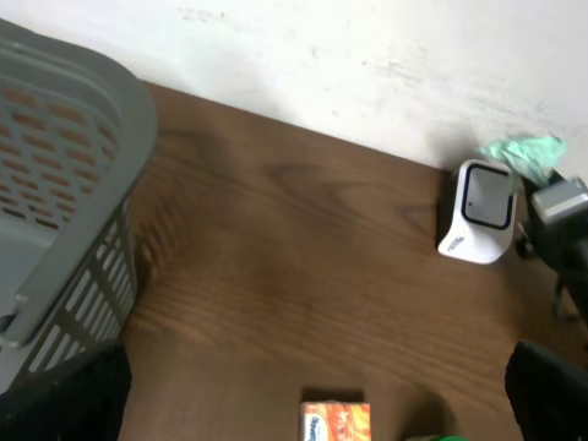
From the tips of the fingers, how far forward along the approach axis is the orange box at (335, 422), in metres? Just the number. 0.202
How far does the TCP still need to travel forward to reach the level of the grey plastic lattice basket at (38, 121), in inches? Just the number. 9.7
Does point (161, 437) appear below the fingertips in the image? yes
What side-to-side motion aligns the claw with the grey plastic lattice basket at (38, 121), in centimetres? 22.1 left
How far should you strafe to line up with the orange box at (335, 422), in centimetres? 2.0 right
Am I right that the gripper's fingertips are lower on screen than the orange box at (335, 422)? no
